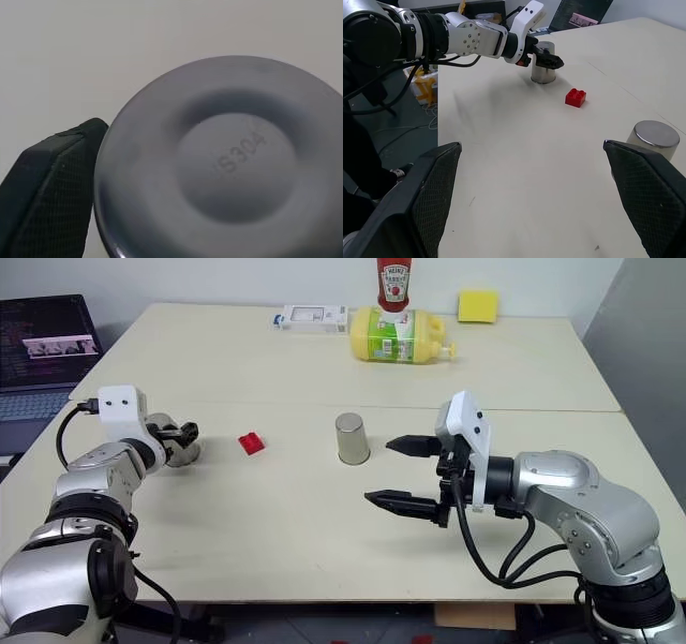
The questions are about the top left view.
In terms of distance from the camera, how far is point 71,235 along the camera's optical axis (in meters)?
0.08

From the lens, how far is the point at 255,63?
77 mm

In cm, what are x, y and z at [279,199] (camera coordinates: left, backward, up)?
(-1.8, -6.4, -1.2)

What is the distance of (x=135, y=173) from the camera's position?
7.0cm

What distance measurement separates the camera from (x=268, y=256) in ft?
0.20

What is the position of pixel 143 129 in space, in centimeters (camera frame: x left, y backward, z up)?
(0.5, -7.4, 0.0)

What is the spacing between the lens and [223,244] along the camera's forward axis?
0.06m

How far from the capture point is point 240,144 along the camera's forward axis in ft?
0.23

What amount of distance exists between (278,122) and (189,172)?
0.061ft

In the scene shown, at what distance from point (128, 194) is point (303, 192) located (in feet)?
0.10

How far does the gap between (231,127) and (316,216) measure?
21 millimetres

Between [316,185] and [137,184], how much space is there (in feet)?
0.10

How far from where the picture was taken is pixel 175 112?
0.07 m

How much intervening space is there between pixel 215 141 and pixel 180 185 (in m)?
0.01

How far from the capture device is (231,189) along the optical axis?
66 millimetres

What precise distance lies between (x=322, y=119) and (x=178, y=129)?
0.086 feet

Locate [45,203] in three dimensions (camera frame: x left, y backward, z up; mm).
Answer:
(20, -67, -12)

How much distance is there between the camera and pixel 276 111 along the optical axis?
0.07 metres
